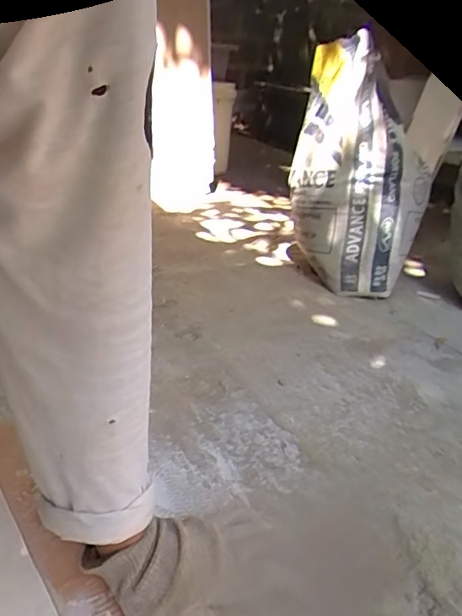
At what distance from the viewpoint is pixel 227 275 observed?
1128mm

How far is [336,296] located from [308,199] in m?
0.215

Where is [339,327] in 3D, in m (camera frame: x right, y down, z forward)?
(0.198, 0.035, 0.917)

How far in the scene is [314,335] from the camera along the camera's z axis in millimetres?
872

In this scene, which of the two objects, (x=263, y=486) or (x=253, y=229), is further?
(x=253, y=229)

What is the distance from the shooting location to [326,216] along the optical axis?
103.9cm

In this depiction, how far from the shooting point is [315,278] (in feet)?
3.631

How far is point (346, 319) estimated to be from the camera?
948mm

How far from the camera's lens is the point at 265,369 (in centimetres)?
73.5

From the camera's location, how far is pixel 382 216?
3.230 feet

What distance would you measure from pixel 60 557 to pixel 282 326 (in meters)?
0.546

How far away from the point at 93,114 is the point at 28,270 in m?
0.087

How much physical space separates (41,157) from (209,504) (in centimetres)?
40.7

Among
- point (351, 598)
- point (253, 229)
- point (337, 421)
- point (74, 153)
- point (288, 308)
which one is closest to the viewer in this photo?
point (74, 153)

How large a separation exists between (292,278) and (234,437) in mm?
563

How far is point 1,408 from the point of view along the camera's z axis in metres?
0.639

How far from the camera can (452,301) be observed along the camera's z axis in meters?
1.085

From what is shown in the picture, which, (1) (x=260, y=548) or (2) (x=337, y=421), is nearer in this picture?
(1) (x=260, y=548)

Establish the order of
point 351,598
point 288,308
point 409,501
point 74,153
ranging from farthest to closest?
point 288,308
point 409,501
point 351,598
point 74,153

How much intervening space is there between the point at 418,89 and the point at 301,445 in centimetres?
169.9

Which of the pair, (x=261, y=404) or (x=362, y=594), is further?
(x=261, y=404)

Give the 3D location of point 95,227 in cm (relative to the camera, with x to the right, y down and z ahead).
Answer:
(-6.6, -3.9, 24.4)

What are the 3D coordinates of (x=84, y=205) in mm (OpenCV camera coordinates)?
(-70, -49, 240)
